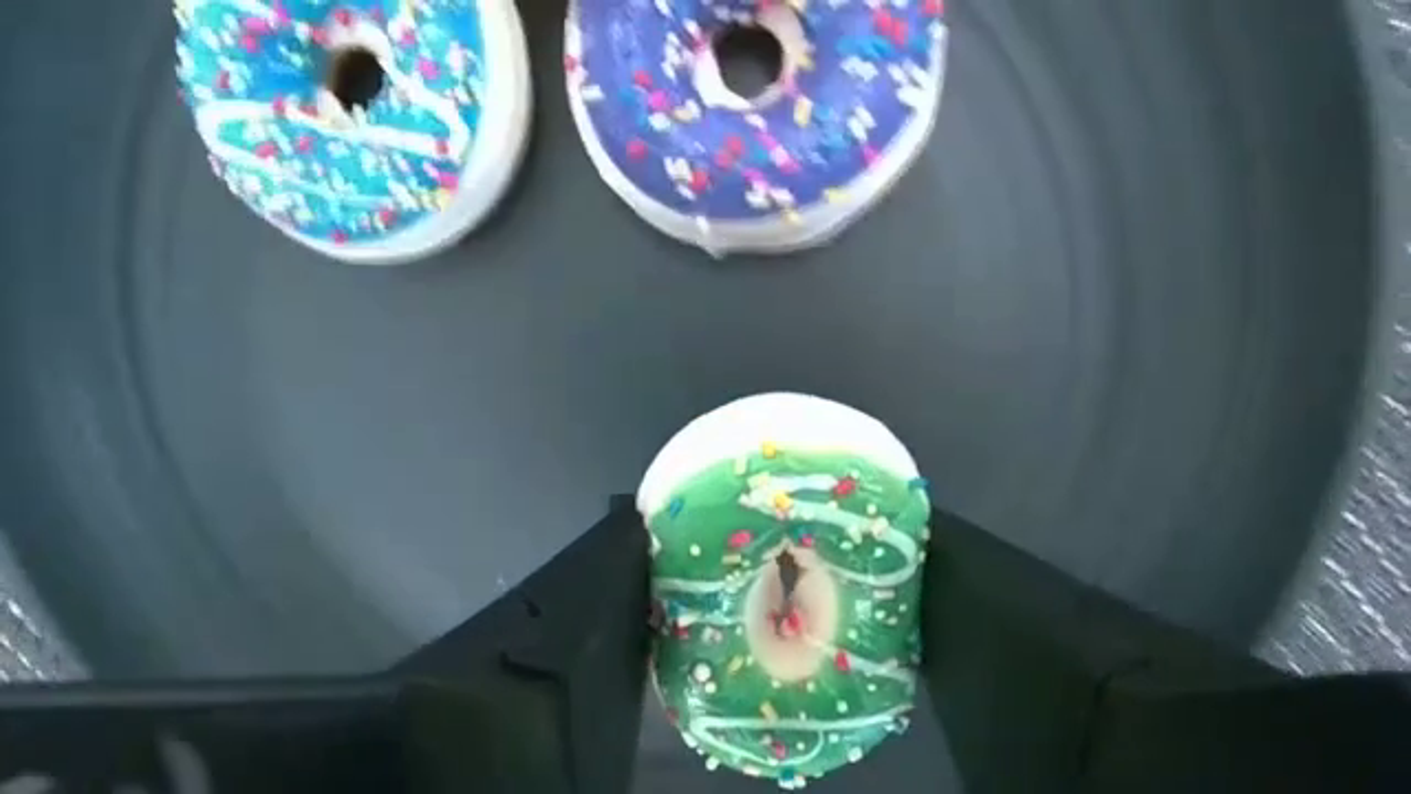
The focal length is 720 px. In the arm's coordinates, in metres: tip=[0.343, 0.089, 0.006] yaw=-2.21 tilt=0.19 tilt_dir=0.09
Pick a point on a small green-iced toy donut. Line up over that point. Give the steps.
Small green-iced toy donut: at (785, 578)
Going straight down, the gripper lands at: (778, 524)
Error right in the picture ≈ 0.002 m
Error up in the picture ≈ 0.001 m
Picture right, in the arm's axes = (cos(yaw), sin(yaw)) = (cos(-2.21), sin(-2.21)) = (-0.597, -0.803)
Picture up, in the arm's axes = (-sin(yaw), cos(yaw)) = (0.803, -0.597)
Move = error right × picture right + error up × picture up = 0.002 × (-0.597, -0.803) + 0.001 × (0.803, -0.597) = (0.000, -0.002) m
Goal = tip + move = (0.343, 0.089) + (0.000, -0.002) = (0.343, 0.087) m
Length of the move = √(0.000² + (-0.002)²) = 0.002 m
Lined up already (within 0.02 m)? 0.002 < 0.02, so yes
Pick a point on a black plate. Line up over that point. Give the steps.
Black plate: at (1147, 442)
Going straight down, the gripper lands at: (778, 524)
Error right in the picture ≈ 0.053 m
Error up in the picture ≈ 0.014 m
Picture right, in the arm's axes = (cos(yaw), sin(yaw)) = (cos(-2.21), sin(-2.21)) = (-0.597, -0.803)
Picture up, in the arm's axes = (-sin(yaw), cos(yaw)) = (0.803, -0.597)
Move = error right × picture right + error up × picture up = 0.053 × (-0.597, -0.803) + 0.014 × (0.803, -0.597) = (-0.020, -0.051) m
Goal = tip + move = (0.343, 0.089) + (-0.020, -0.051) = (0.323, 0.038) m
Length of the move = √((-0.020)² + (-0.051)²) = 0.055 m
Lined up already (within 0.02 m)? 0.055 ≥ 0.02, so no
